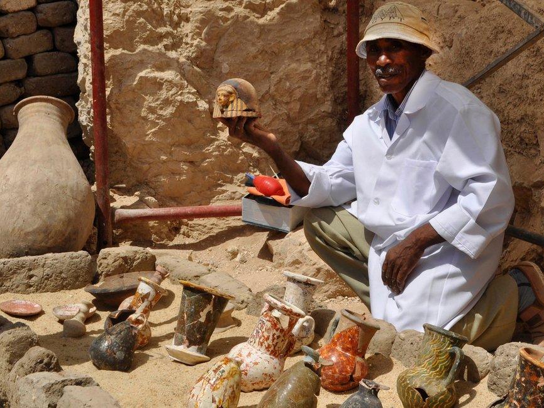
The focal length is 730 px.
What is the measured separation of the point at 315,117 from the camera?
6271 mm

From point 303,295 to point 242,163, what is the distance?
2.84 metres

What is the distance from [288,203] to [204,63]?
242cm

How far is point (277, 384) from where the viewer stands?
294 centimetres

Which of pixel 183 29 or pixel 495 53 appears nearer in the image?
pixel 495 53

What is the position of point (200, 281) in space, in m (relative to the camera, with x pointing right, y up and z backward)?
(-0.47, -0.51, -4.79)

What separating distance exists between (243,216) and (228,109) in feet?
2.95

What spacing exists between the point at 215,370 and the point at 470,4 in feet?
10.9

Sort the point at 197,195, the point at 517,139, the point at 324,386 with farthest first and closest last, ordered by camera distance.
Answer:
the point at 197,195, the point at 517,139, the point at 324,386

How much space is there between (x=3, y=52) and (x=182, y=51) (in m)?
2.10

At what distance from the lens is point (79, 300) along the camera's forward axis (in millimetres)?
4792

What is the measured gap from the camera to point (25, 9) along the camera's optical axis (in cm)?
724

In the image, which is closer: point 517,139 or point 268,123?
point 517,139

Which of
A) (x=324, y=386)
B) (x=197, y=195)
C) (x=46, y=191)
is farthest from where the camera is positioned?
(x=197, y=195)

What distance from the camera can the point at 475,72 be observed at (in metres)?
4.82

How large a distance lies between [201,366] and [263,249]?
2.32 m

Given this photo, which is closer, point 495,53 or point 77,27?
point 495,53

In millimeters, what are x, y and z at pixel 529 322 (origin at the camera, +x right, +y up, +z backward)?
(1356, -625, -3832)

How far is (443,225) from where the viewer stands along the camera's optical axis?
3.61 meters

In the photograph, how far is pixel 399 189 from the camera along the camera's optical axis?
3.91 metres

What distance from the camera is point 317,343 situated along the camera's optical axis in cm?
393

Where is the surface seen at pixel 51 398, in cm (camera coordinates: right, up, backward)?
(-90, -80, -300)

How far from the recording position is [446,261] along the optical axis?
3688 mm
